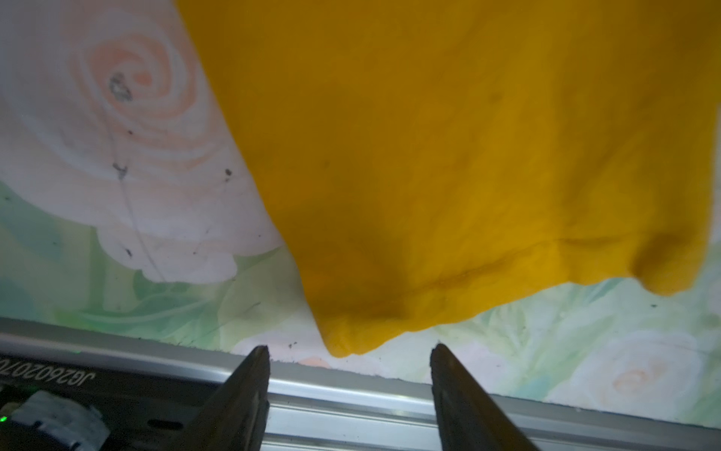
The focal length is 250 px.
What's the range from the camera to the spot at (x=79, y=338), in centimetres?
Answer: 11.0
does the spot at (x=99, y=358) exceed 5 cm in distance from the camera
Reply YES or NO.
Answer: YES.
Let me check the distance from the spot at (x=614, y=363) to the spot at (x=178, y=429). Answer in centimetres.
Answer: 22.7
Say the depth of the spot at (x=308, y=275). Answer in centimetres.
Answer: 10.4
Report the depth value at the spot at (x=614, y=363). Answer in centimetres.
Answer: 14.0
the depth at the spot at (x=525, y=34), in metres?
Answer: 0.079
